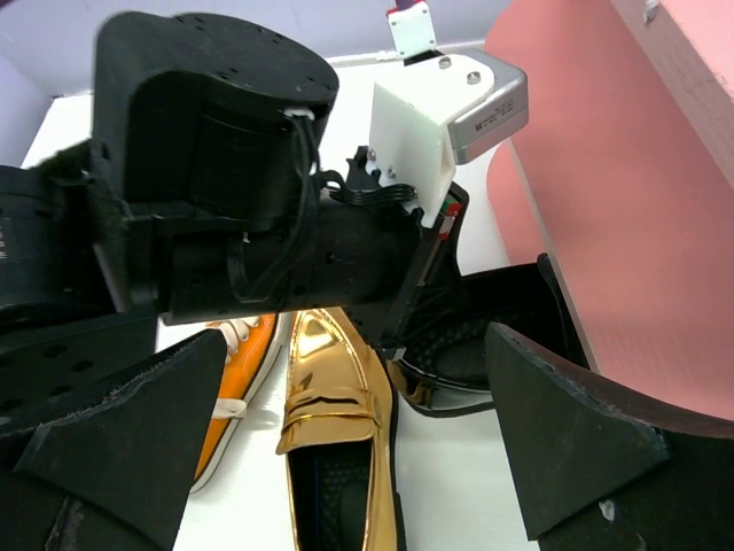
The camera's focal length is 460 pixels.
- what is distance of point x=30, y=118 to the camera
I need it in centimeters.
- 78 cm
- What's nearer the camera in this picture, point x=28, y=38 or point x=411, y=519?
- Point x=411, y=519
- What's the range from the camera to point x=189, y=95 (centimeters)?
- 12 cm
